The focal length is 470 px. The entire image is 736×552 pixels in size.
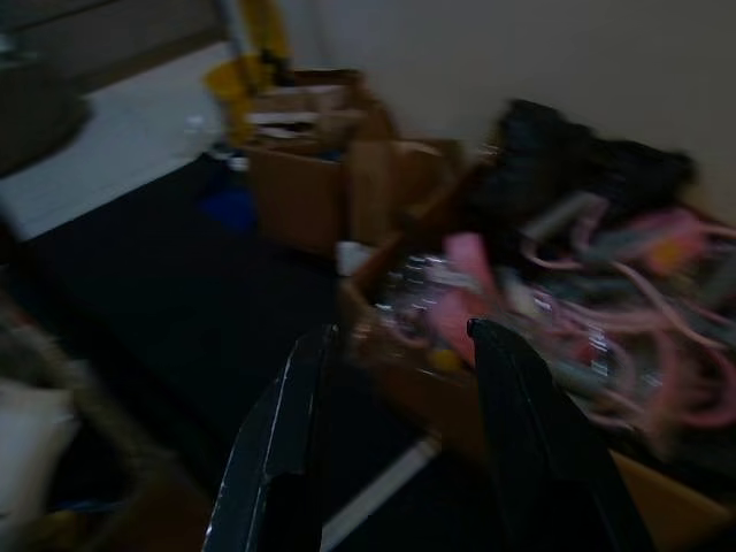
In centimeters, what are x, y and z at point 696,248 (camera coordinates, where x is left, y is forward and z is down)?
(-36.9, 52.6, -2.3)

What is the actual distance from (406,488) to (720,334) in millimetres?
514

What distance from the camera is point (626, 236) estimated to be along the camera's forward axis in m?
0.550

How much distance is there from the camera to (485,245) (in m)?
0.691

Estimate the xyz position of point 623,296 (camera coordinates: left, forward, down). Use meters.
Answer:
(-0.294, 0.536, 0.031)

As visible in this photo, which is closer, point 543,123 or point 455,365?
point 455,365

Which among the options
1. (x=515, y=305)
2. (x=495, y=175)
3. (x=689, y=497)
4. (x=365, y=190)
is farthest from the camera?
(x=365, y=190)

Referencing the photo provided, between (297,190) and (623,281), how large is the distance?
2.242 feet

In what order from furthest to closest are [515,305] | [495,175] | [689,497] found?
[495,175]
[515,305]
[689,497]

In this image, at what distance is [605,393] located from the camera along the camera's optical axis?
0.489 meters

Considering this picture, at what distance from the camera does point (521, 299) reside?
1.944ft

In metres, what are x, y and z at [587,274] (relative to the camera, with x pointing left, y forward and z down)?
(-0.269, 0.574, 0.006)

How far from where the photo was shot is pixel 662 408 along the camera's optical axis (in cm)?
48.0

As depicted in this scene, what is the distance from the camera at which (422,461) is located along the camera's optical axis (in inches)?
31.60

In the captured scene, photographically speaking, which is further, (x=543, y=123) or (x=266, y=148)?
(x=266, y=148)

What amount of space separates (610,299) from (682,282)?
0.257 ft

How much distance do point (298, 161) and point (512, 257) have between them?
506 mm

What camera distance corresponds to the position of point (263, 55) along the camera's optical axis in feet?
3.472

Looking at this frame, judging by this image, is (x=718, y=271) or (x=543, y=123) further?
(x=543, y=123)

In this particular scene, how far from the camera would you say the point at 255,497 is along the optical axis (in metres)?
0.064

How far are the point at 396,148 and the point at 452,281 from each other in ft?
1.337

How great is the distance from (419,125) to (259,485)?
3.390ft

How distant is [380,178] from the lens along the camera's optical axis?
90.0 cm
